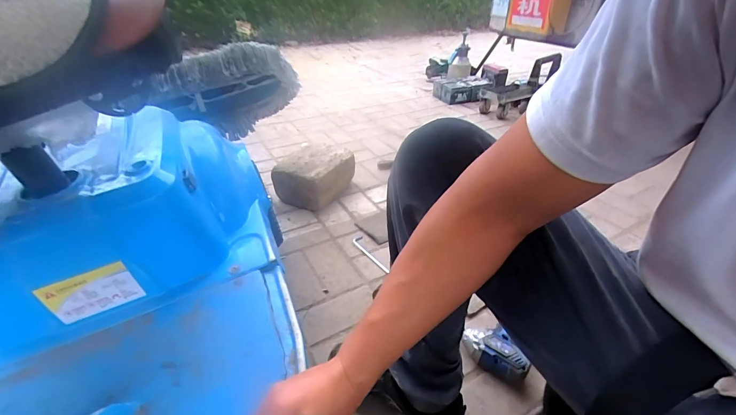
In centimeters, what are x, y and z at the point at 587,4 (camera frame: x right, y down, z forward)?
(114.8, -105.9, 173.7)

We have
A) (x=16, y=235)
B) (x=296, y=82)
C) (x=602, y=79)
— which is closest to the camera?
(x=602, y=79)

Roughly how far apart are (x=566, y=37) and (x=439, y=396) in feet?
6.750

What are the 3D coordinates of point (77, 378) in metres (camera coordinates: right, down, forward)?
(-0.381, 0.224, 0.436)

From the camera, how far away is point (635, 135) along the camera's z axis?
205 mm

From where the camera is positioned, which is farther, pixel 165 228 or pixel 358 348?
pixel 165 228

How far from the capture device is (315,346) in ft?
2.260

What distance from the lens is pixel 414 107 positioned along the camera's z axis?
1.868m

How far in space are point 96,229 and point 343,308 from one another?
496 mm

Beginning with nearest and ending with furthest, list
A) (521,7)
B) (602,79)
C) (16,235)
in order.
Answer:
(602,79)
(16,235)
(521,7)

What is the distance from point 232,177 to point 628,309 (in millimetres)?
639

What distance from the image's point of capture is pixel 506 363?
0.612 m

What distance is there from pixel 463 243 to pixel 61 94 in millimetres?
430

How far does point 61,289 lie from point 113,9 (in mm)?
376

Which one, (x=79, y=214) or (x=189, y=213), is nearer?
(x=79, y=214)

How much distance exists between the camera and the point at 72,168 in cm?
50.7

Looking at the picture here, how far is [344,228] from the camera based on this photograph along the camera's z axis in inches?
40.19

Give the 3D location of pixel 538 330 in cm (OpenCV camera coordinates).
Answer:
(16.2, 11.6, 31.6)

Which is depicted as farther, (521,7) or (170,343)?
(521,7)

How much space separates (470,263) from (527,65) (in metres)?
2.660

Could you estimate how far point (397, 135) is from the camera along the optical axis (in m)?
1.609

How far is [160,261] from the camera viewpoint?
1.657ft

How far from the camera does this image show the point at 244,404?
0.390 meters
